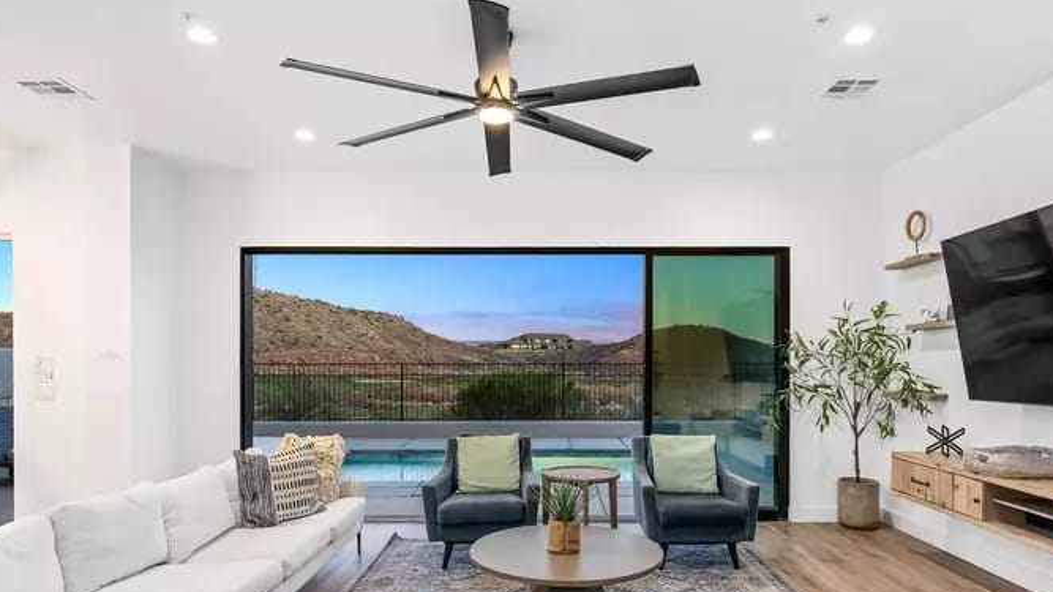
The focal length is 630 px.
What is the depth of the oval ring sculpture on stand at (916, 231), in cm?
487.5
